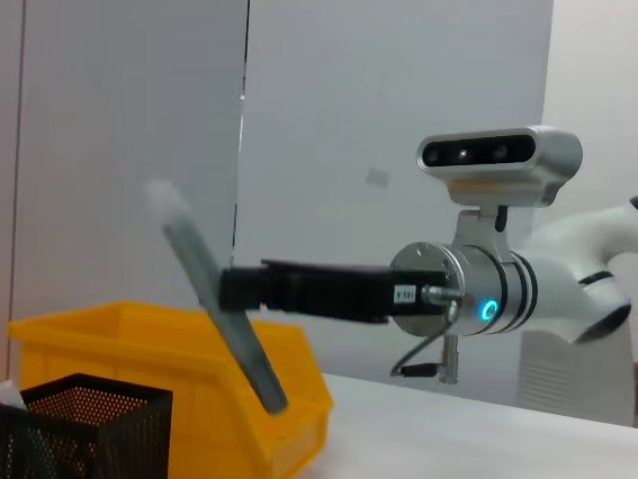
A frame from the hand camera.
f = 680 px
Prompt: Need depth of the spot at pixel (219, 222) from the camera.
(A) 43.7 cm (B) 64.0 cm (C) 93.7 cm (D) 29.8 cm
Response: (C) 93.7 cm

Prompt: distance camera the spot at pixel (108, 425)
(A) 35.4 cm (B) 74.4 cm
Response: (A) 35.4 cm

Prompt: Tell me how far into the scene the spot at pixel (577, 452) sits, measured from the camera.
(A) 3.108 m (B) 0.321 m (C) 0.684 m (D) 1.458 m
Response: (C) 0.684 m

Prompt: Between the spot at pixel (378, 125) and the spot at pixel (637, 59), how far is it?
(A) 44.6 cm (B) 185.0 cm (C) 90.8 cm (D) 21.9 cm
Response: (B) 185.0 cm

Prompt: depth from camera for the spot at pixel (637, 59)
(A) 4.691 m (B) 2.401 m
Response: (B) 2.401 m

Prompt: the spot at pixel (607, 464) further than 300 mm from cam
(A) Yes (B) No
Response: (A) Yes

